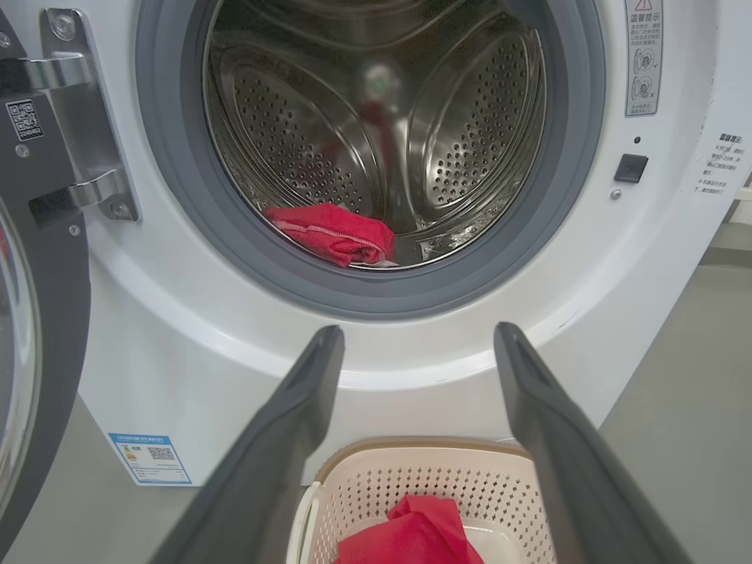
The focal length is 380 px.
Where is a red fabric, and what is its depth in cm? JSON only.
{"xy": [349, 237], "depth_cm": 39.4}
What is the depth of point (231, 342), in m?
0.36
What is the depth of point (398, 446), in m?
0.44
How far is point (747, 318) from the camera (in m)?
1.03
